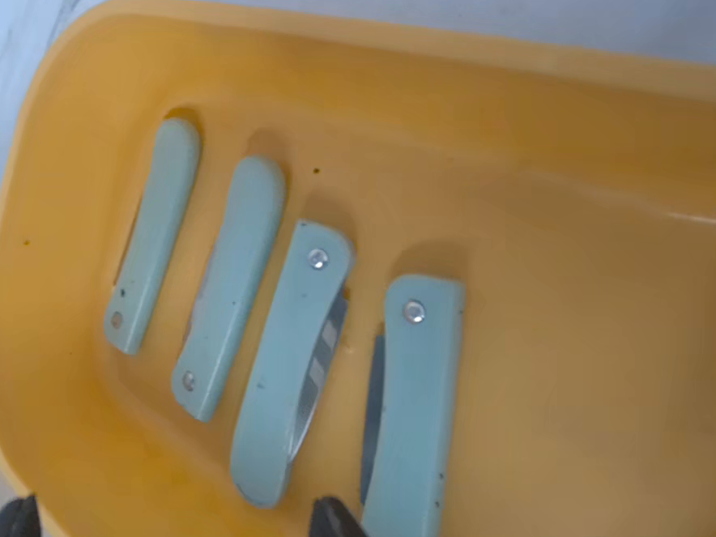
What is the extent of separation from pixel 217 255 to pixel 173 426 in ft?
0.235

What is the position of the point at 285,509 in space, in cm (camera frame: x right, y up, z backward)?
(-2.7, -7.9, -20.2)

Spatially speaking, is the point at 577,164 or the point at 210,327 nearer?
the point at 577,164

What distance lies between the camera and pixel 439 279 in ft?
0.575

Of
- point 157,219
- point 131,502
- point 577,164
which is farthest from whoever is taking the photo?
point 157,219

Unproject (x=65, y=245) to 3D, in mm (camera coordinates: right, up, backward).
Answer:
(-118, 8, -201)

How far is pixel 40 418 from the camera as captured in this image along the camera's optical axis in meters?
0.196

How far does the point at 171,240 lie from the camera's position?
0.212m

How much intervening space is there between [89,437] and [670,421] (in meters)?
0.184

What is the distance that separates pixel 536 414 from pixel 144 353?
14.2 centimetres

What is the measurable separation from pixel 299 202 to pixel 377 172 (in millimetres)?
29

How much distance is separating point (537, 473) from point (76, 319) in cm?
17.3

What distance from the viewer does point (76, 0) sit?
0.801 feet

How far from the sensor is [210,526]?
193 mm

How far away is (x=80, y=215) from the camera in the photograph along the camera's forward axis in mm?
203

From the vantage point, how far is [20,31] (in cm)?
26.0

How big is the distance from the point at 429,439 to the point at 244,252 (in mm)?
80

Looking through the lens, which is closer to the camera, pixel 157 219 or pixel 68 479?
pixel 68 479

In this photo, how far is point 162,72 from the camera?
19.6cm

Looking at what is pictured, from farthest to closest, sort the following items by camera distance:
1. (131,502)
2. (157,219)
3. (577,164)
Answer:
(157,219)
(131,502)
(577,164)

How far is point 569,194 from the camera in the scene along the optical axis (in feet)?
0.565

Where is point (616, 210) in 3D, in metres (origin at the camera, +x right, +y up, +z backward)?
(0.062, 0.015, -0.169)

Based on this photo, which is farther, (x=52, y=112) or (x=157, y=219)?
(x=157, y=219)
